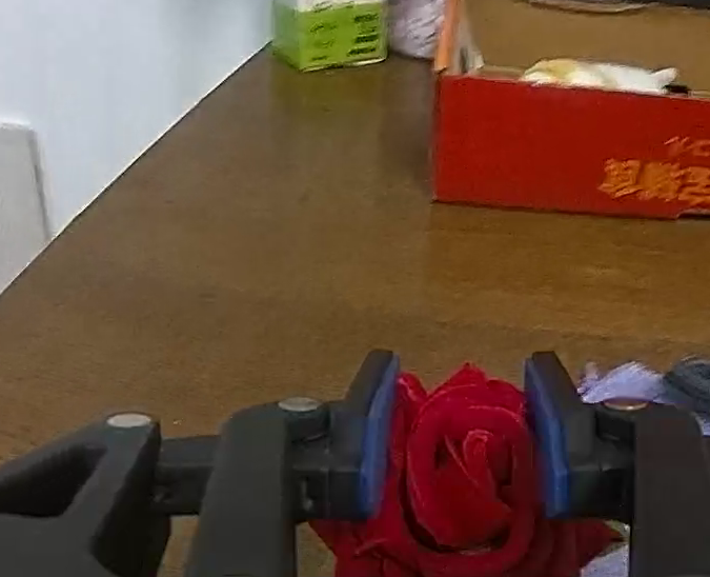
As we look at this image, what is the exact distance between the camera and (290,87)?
56.0cm

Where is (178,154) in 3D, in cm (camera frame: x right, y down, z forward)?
(-10.8, -7.8, 46.2)

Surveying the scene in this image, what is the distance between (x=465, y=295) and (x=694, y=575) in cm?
27.7

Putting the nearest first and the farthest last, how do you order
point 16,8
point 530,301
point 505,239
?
point 530,301, point 505,239, point 16,8

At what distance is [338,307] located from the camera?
33.2 cm

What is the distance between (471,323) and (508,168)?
0.339 feet

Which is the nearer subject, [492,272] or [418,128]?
[492,272]

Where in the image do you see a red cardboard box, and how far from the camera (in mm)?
[701, 171], 370 mm

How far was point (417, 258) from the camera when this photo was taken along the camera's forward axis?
364mm

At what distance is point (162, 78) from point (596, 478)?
79.7 cm

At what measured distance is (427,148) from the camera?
0.468 meters

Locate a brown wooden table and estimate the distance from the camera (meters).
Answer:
[280, 276], 0.351 meters

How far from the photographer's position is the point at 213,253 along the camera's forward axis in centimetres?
36.8

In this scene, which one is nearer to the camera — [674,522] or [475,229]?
[674,522]

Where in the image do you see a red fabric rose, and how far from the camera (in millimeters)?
(464, 465), 119 millimeters

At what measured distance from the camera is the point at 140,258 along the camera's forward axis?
0.361 meters

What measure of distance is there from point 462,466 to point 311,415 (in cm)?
2.7

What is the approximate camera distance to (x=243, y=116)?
1.674 feet

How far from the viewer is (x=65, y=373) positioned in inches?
11.48

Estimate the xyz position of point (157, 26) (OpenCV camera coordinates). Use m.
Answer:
(-0.216, -0.269, 0.784)
